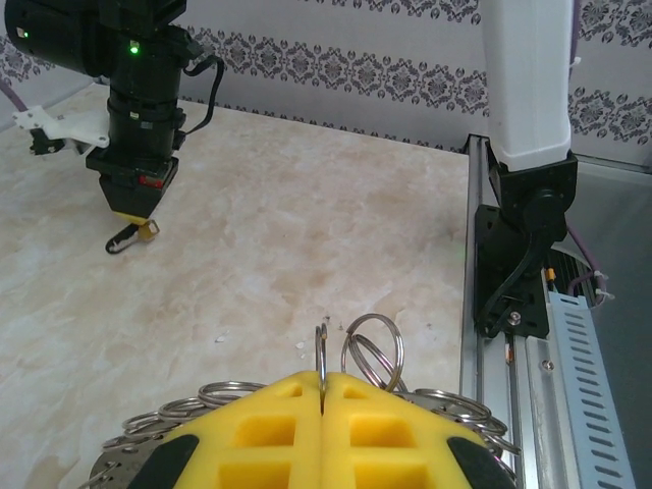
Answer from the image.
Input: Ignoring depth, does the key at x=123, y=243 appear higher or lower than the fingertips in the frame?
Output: The key at x=123, y=243 is higher in the frame.
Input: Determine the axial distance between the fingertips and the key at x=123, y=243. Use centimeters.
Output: Something like 32.4 cm.
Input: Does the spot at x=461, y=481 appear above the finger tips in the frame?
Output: No.
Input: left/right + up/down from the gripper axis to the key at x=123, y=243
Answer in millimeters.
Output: Shift 217 mm left and 116 mm down.
